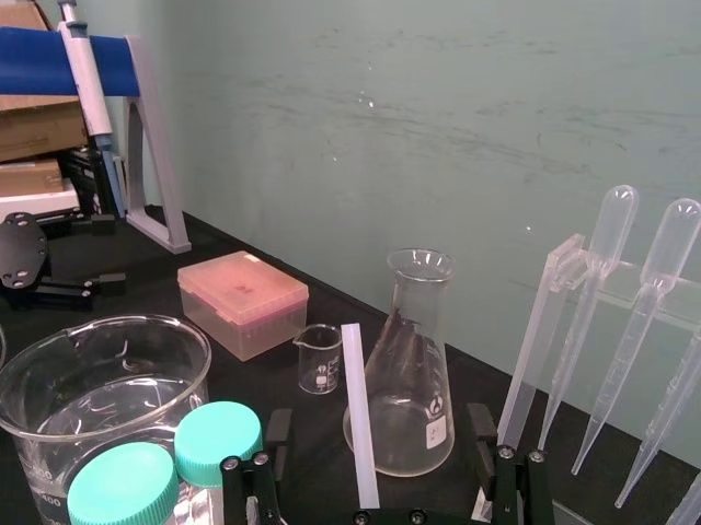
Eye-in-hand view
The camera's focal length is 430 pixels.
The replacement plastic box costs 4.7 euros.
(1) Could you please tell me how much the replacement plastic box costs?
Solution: 4.7 euros
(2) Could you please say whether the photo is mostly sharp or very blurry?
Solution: Mostly sharp
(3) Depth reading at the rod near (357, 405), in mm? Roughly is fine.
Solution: 149 mm, roughly.
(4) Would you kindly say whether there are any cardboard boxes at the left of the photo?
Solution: Yes, there are cardboard boxes at the left.
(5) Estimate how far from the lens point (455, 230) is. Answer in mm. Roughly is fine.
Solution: It's 723 mm away.
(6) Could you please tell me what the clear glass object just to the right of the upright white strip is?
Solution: A conical flask
